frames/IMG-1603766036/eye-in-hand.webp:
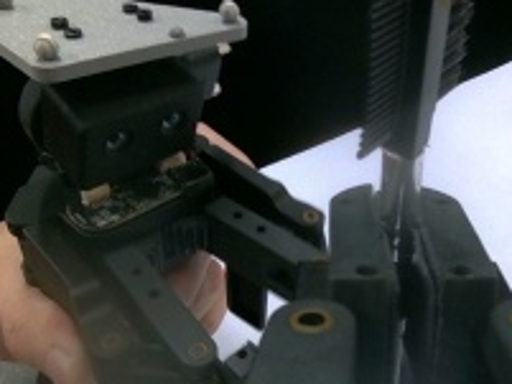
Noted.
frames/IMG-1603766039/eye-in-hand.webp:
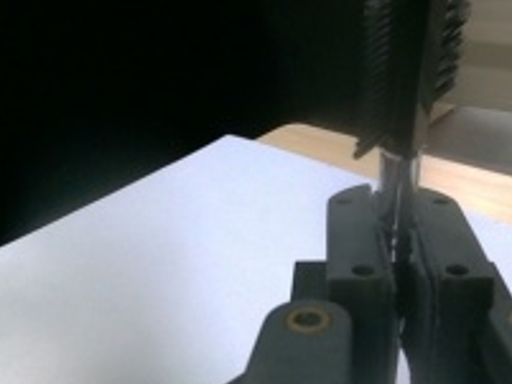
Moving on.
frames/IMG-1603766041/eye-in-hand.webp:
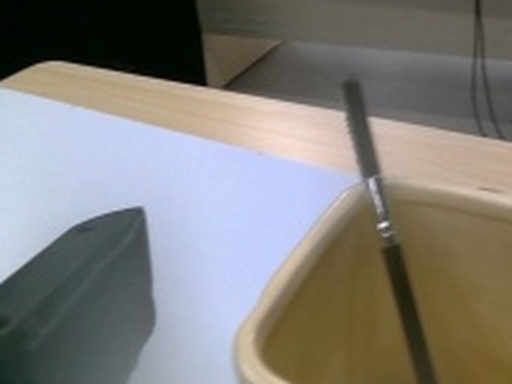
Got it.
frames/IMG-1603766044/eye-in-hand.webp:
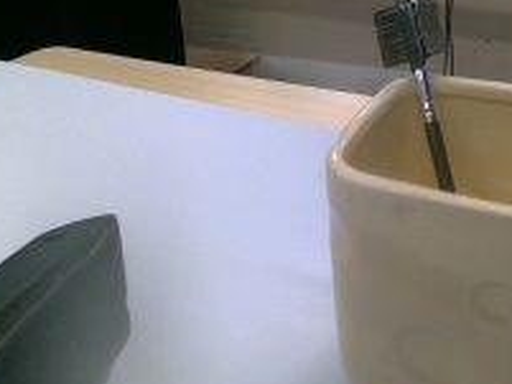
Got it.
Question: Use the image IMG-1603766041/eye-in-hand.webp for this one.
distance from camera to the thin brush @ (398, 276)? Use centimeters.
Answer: 15.5

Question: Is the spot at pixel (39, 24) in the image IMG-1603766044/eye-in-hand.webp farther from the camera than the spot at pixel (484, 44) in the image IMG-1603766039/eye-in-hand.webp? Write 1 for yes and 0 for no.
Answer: 0

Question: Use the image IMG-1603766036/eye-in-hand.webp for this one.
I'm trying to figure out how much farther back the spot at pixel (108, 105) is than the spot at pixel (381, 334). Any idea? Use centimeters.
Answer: 9.6

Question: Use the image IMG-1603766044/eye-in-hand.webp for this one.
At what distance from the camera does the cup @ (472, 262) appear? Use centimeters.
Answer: 14.8

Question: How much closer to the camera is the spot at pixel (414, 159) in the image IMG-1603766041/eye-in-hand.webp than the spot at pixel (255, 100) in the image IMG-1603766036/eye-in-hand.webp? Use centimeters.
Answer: 73.9

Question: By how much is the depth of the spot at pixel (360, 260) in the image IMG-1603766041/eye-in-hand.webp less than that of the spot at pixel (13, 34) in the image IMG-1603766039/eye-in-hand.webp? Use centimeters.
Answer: 102.9

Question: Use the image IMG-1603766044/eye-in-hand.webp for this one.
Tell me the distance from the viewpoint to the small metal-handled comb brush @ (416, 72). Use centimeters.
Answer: 20.6

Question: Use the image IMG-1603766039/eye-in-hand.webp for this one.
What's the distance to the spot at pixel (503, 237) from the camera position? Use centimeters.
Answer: 40.7

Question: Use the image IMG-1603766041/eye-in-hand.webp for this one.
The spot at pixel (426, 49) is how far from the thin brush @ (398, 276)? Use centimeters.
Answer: 140.3

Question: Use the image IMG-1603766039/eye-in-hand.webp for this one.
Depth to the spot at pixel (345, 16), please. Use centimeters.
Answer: 142.5

